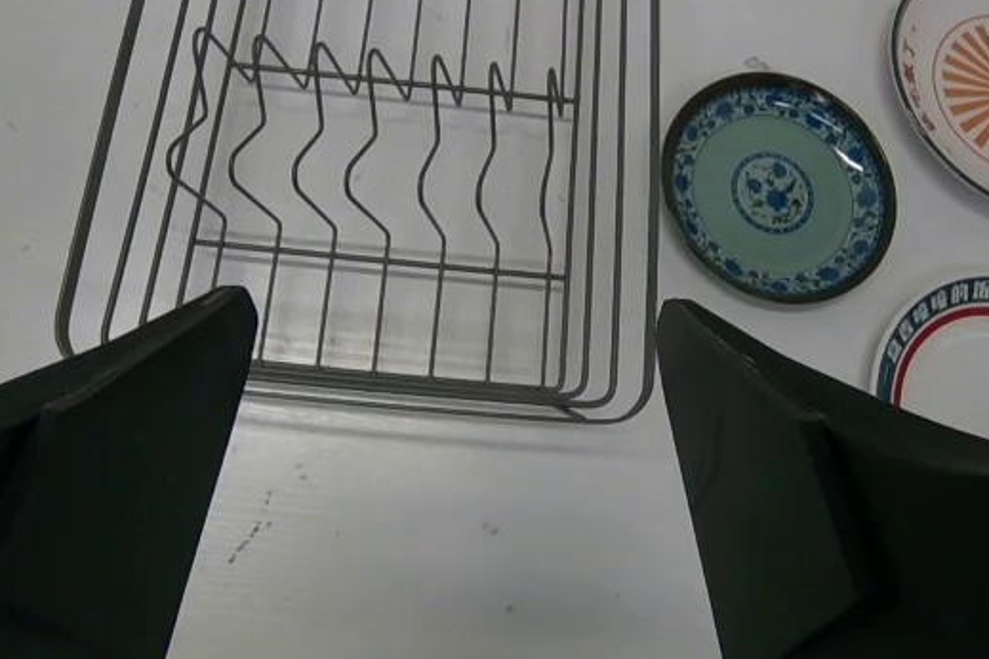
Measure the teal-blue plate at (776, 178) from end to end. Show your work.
Actual size ≈ 15.1 cm
Endpoints: (719, 80), (839, 294)
Apparent size = √((839 - 719)² + (294 - 80)²) = 245 px
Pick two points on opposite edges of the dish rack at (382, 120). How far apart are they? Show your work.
Actual size ≈ 34.1 cm
Endpoints: (112, 77), (657, 92)
Apparent size = √((657 - 112)² + (92 - 77)²) = 545 px
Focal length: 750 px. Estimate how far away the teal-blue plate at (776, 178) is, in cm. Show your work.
Depth = focal length × actual size / apparent size = 750 × 15.1 / 245 = 46.2 cm
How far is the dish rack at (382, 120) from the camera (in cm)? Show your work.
Depth = focal length × actual size / apparent size = 750 × 34.1 / 545 = 46.9 cm
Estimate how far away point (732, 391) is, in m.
0.104
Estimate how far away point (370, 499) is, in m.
0.398
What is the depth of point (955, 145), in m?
0.489
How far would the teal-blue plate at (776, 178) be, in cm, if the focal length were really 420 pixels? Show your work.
Depth = focal length × actual size / apparent size = 420 × 15.1 / 245 = 25.9 cm
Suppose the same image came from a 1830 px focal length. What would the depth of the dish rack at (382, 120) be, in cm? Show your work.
Depth = focal length × actual size / apparent size = 1830 × 34.1 / 545 = 114.5 cm
